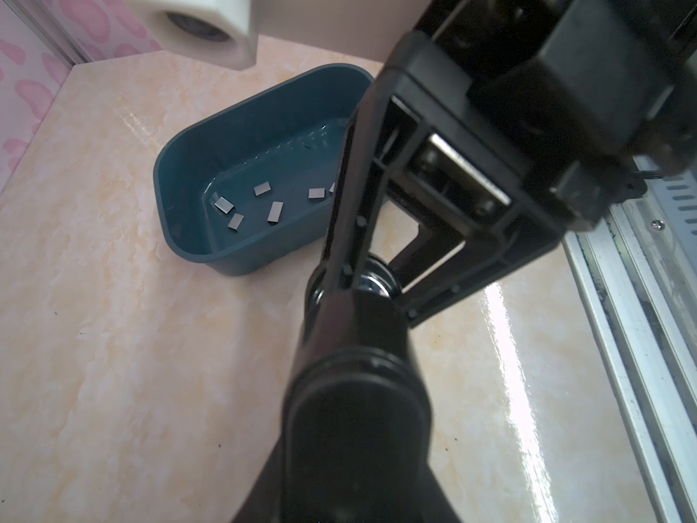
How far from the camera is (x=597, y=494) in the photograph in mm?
207

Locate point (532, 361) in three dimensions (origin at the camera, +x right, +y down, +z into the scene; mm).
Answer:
(152, 77, 244)

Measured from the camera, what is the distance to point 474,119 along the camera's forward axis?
7.4 centimetres

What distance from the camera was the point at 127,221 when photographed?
1.187 feet

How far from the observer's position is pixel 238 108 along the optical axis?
316 mm

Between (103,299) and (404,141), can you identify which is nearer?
(404,141)

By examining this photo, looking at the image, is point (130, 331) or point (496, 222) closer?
point (496, 222)

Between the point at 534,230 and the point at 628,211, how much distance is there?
0.292m

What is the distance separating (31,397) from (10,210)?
271mm

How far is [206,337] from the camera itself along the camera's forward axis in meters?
0.288

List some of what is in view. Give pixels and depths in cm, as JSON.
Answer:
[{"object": "staples", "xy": [274, 211], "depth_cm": 32.6}]

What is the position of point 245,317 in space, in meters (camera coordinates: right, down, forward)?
(-0.103, 0.052, 0.291)

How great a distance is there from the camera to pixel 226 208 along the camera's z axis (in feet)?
1.104

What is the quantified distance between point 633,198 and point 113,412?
52.7 cm

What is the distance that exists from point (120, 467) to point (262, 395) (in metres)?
0.134

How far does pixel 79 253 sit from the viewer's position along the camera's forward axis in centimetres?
35.1

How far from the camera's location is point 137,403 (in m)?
0.270

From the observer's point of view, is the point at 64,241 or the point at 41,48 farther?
the point at 41,48
